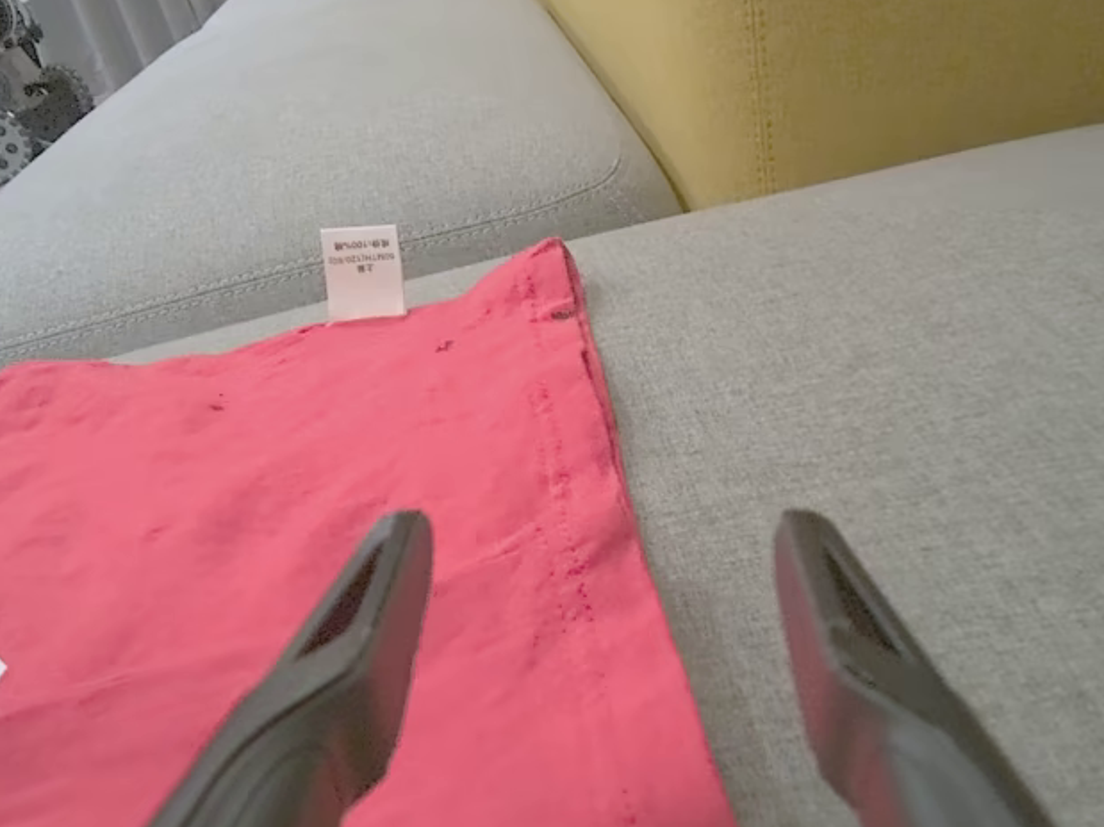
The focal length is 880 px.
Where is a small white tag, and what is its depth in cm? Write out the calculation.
Location: (355, 248)
Endpoints: (359, 227), (367, 316)
Size in the image = √((367 - 359)² + (316 - 227)²) = 89 px
Physical size ≈ 3.0 cm
Depth = focal length · physical size / size in the image = 880 · 3.0 / 89 = 29.7 cm
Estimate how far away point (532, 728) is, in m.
0.146
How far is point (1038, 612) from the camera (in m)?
0.156
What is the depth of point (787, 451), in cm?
20.2
